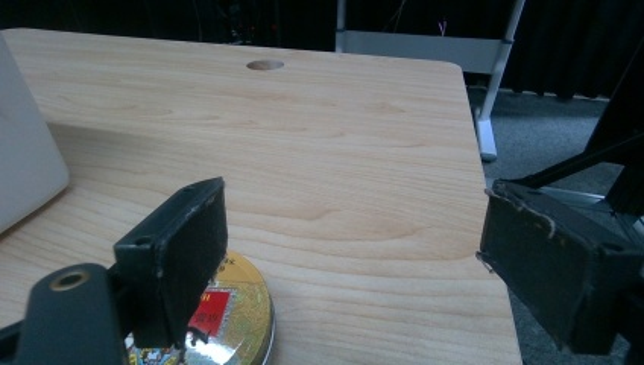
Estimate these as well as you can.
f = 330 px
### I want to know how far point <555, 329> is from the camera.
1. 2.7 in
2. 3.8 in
1.

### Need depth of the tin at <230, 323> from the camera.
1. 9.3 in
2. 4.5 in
2.

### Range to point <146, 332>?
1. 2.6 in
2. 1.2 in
1.

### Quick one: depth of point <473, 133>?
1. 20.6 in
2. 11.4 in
2.

